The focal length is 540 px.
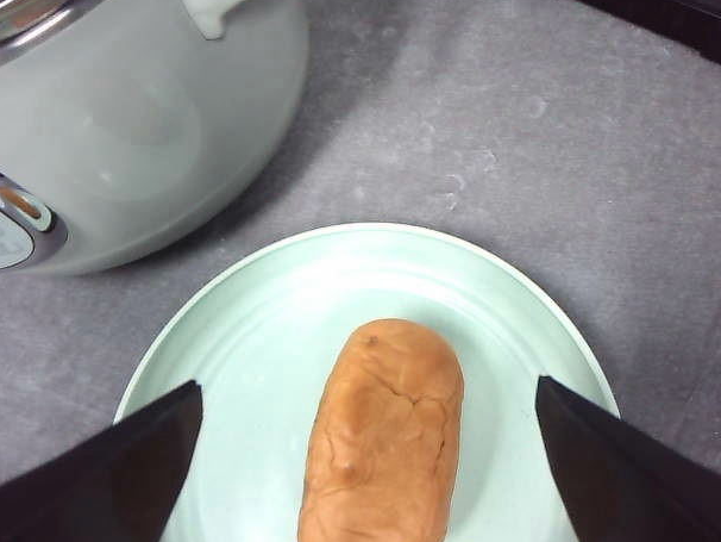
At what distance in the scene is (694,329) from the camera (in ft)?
0.740

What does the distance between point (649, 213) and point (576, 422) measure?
0.183 m

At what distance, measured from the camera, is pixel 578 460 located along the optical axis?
10.5cm

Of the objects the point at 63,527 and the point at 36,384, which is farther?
the point at 36,384

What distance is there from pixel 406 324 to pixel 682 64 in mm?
216

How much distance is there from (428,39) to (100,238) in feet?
0.721

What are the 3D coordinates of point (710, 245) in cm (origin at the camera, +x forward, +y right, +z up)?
(24.0, 15.7, 1.1)

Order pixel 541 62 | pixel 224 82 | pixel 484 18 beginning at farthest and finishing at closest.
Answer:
pixel 484 18 → pixel 541 62 → pixel 224 82

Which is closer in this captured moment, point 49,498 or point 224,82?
point 49,498

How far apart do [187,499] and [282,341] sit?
7.7 centimetres

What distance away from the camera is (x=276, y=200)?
0.974 feet

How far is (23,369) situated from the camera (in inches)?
10.99

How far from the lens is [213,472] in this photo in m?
0.234

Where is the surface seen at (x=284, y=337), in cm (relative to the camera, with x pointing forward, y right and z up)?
(25.3, -3.5, -3.1)

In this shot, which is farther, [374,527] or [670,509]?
[374,527]

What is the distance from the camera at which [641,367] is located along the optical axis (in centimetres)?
22.3

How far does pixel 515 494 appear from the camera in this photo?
0.208 metres

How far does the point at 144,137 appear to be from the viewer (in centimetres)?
21.8

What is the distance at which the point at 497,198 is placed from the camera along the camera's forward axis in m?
0.271

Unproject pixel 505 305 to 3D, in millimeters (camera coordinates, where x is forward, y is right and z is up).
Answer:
(229, 62, -15)

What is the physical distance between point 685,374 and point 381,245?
0.451 feet

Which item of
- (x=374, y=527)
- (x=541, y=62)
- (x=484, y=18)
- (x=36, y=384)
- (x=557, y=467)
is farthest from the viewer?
(x=484, y=18)

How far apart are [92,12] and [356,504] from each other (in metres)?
0.181
